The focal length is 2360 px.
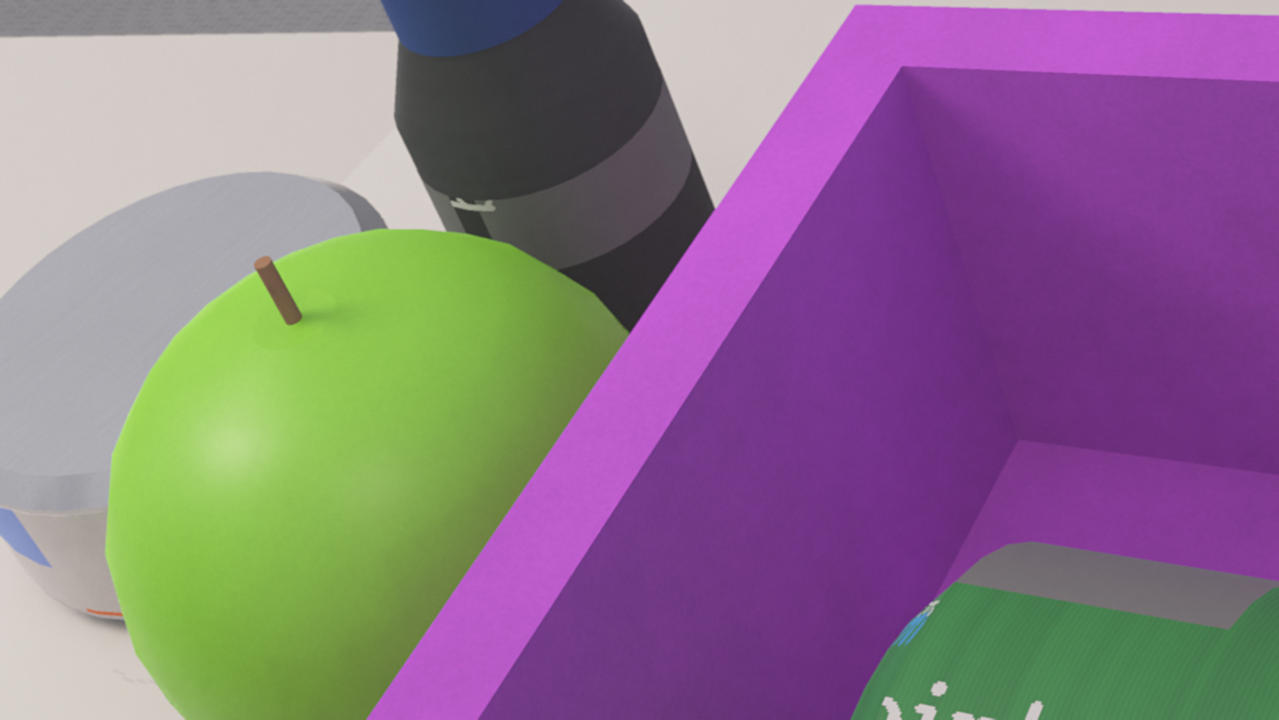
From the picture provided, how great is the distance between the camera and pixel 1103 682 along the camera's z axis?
22.9 cm

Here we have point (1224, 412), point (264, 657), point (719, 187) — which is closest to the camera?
point (264, 657)

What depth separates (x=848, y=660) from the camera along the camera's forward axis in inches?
12.79

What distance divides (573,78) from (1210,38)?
101 millimetres

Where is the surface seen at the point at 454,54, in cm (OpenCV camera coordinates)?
(-2.8, -4.6, 35.8)

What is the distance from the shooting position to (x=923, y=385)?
1.099 feet

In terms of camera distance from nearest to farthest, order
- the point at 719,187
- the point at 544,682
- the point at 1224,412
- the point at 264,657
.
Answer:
the point at 544,682
the point at 264,657
the point at 1224,412
the point at 719,187

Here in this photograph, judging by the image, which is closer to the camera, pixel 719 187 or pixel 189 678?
pixel 189 678

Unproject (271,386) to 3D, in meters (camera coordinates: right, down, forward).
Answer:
(-0.048, 0.003, 0.310)

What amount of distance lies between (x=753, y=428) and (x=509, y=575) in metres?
0.043

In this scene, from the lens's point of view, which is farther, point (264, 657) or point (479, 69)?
point (479, 69)

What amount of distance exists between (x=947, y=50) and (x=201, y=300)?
0.492 feet

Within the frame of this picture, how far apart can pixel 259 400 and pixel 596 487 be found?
0.185 feet

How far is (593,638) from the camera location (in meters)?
0.272

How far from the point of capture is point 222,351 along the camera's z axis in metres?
0.319

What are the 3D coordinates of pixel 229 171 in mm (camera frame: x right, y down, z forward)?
(-89, -41, 511)

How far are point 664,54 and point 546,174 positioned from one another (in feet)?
0.413

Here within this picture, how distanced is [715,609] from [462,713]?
0.157 feet

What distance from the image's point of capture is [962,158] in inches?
12.85

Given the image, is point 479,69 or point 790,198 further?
point 479,69

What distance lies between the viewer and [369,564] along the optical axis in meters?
0.300

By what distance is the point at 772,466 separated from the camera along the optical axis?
0.991 ft

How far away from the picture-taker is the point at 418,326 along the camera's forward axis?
31.2cm
